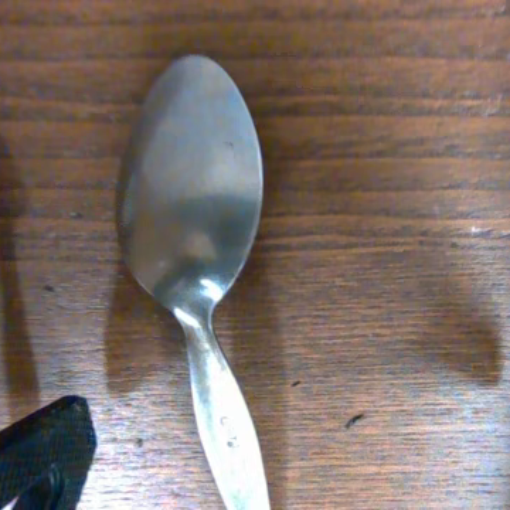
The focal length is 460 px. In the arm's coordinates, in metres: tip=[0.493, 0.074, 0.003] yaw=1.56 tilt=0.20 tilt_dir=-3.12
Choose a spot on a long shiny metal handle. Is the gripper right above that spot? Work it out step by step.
Long shiny metal handle: at (230, 439)
Spot straight below the gripper: (310, 395)
Error right in the image: about -0.016 m
Error up in the image: about -0.004 m
Image right, in the arm's axes = (cos(yaw), sin(yaw)) = (cos(1.56), sin(1.56)) = (0.011, 1.000)
Image up, in the arm's axes = (-sin(yaw), cos(yaw)) = (-1.000, 0.011)
Move = error right * image right + error up * image up = -0.016 * (0.011, 1.000) + (-0.004) * (-1.000, 0.011) = (0.004, -0.016) m
New position = tip + move = (0.493, 0.074) + (0.004, -0.016) = (0.497, 0.058) m
Distance to move = sqrt(0.004^2 + (-0.016)^2) = 0.016 m
Lined up (within 0.02 m)? 0.016 < 0.02, so yes
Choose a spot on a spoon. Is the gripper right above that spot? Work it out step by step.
Spoon: at (191, 183)
Spot straight below the gripper: (310, 395)
Error right in the image: about -0.022 m
Error up in the image: about 0.049 m
Image right, in the arm's axes = (cos(yaw), sin(yaw)) = (cos(1.56), sin(1.56)) = (0.011, 1.000)
Image up, in the arm's axes = (-sin(yaw), cos(yaw)) = (-1.000, 0.011)
Move = error right * image right + error up * image up = -0.022 * (0.011, 1.000) + 0.049 * (-1.000, 0.011) = (-0.049, -0.021) m
New position = tip + move = (0.493, 0.074) + (-0.049, -0.021) = (0.444, 0.053) m
Distance to move = sqrt((-0.049)^2 + (-0.021)^2) = 0.053 m
Lined up (within 0.02 m)? 0.053 >= 0.02, so no
